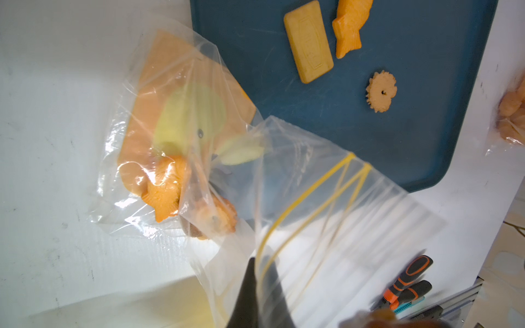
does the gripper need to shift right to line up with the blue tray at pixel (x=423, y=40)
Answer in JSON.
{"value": true}
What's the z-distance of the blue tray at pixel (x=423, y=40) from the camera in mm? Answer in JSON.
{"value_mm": 219}
